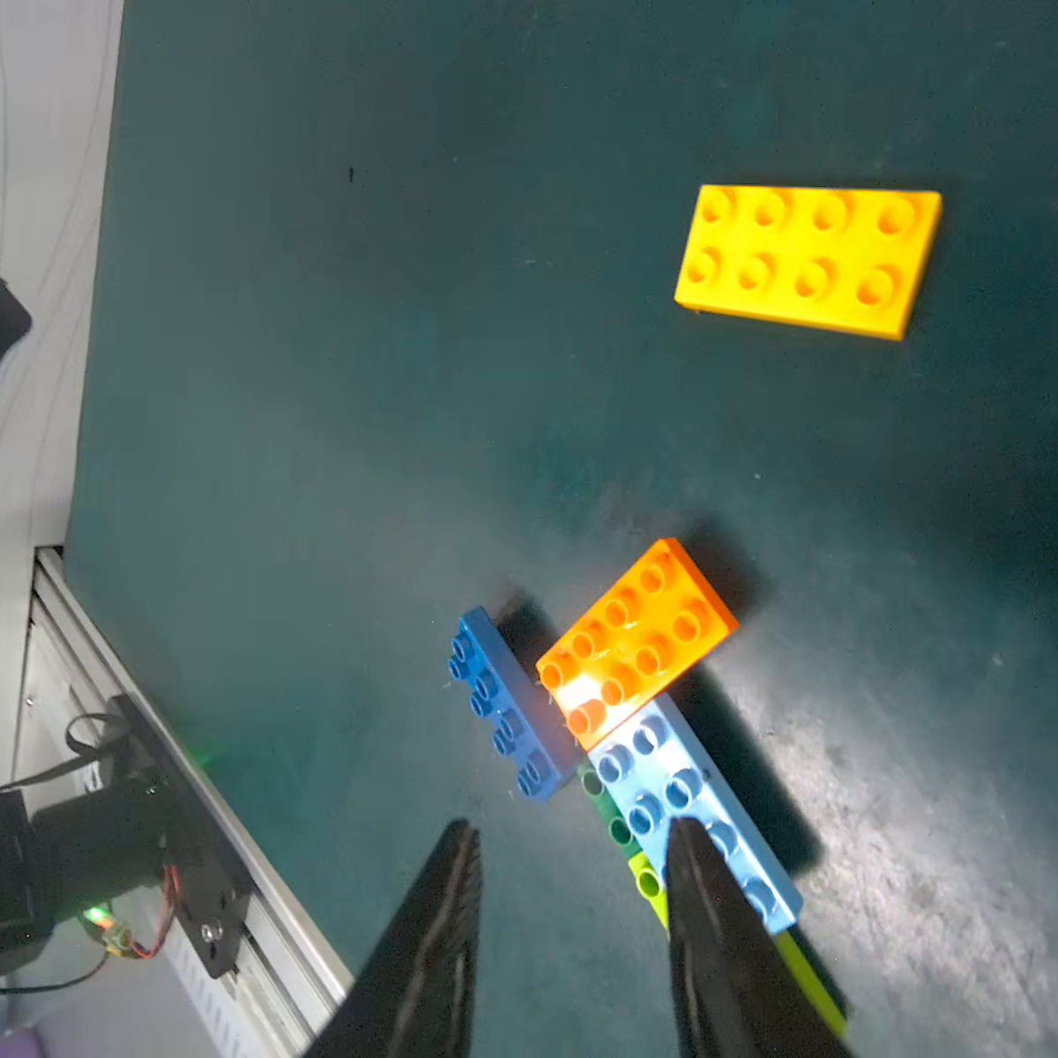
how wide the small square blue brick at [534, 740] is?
Around 0.9 inches across.
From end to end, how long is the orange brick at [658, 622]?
close to 2.5 inches
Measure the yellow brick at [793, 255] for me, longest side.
around 2.5 inches
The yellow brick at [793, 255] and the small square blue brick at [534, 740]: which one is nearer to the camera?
The yellow brick, it seems.
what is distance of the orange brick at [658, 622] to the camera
7.1 inches from the camera.
